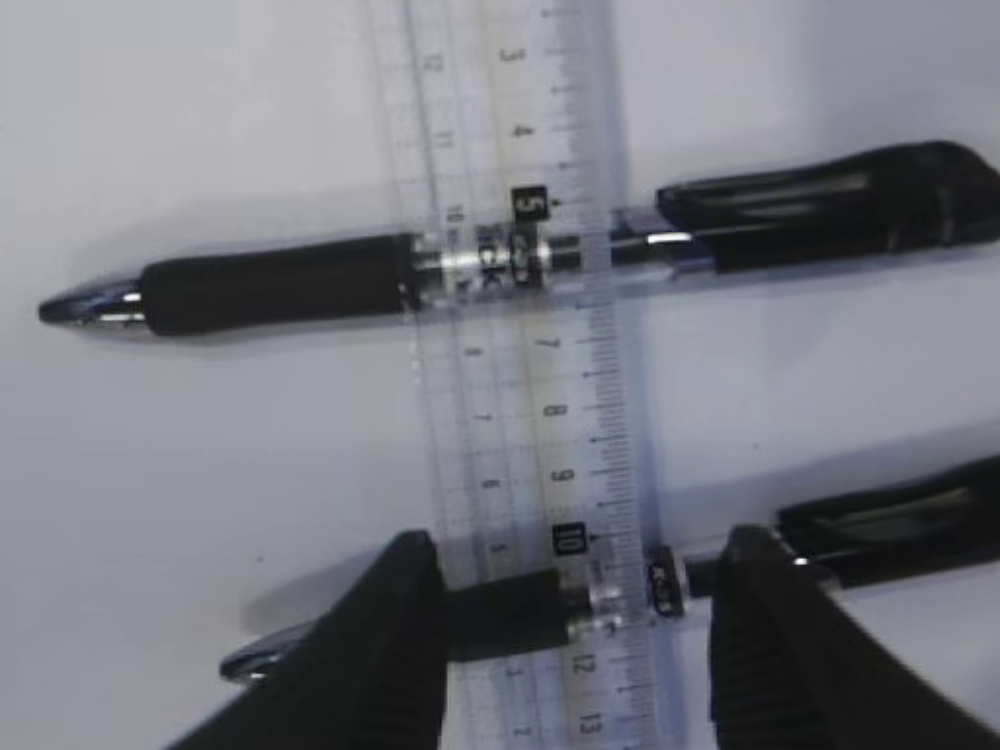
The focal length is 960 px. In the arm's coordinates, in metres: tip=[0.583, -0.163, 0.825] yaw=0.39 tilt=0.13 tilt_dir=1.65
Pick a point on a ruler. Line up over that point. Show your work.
Ruler: pixel (520, 372)
Where the gripper would land: (565, 479)
Error right in the image ~ -0.007 m
Error up in the image ~ 0.016 m
Image right, in the arm's axes = (cos(yaw), sin(yaw)) = (cos(0.39), sin(0.39)) = (0.925, 0.380)
Image up, in the arm's axes = (-sin(yaw), cos(yaw)) = (-0.380, 0.925)
Move = error right * image right + error up * image up = -0.007 * (0.925, 0.380) + 0.016 * (-0.380, 0.925) = (-0.013, 0.012) m
New position = tip + move = (0.583, -0.163) + (-0.013, 0.012) = (0.570, -0.151) m
Length of the move = sqrt((-0.013)**2 + 0.012**2) = 0.018 m
Lined up already (within 0.02 m)? 0.018 < 0.02, so yes
